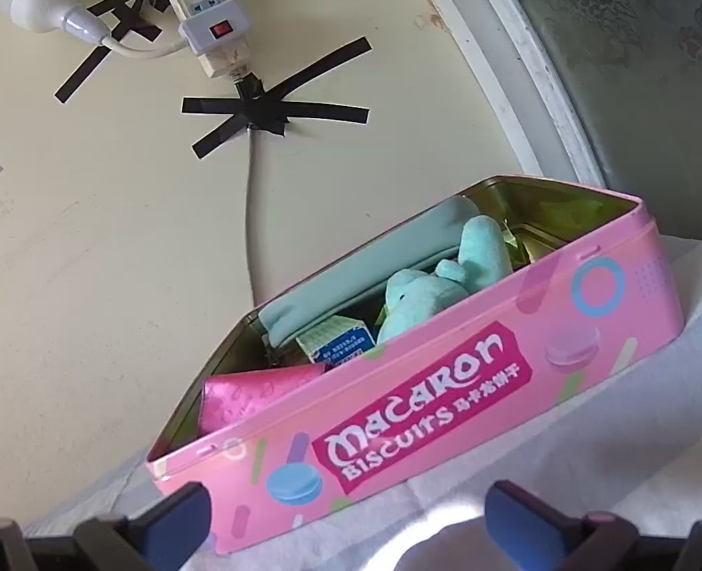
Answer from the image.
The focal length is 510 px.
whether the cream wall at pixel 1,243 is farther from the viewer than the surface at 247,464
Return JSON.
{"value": true}

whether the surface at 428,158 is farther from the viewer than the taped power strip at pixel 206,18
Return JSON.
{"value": true}

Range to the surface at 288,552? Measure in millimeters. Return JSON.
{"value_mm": 226}

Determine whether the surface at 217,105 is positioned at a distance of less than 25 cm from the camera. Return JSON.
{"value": false}

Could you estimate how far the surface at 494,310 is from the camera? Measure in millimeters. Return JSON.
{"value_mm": 210}

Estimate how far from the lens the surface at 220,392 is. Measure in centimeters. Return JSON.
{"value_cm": 28.6}

